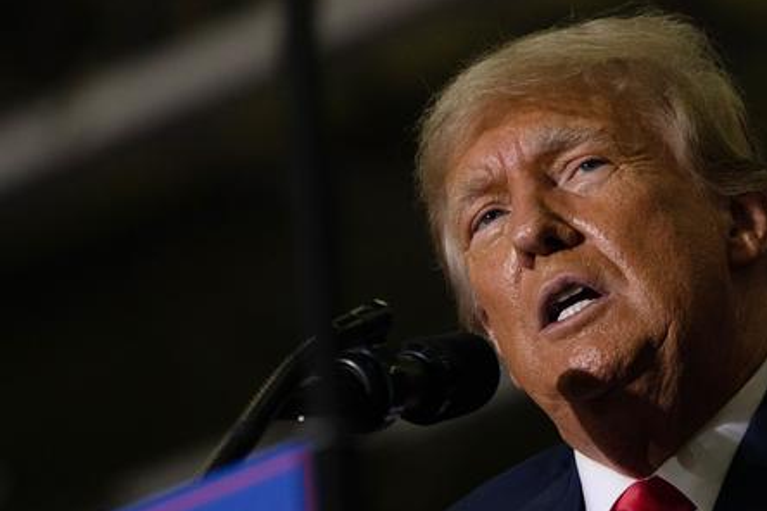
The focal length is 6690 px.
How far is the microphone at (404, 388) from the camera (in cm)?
393.1
